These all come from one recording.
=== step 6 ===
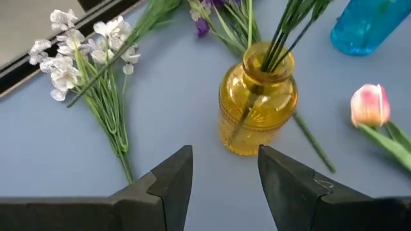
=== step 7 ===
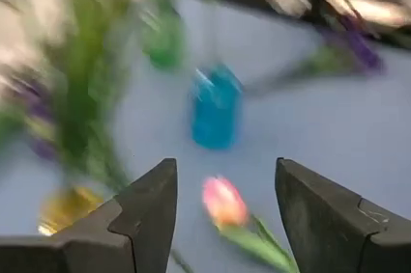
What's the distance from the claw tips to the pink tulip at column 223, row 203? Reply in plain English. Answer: Estimated at 22.9 cm.
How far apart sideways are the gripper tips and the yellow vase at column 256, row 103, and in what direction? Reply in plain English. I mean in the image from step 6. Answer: 2.6 cm right or so.
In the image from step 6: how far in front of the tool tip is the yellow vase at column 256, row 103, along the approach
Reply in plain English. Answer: Approx. 5.0 cm.
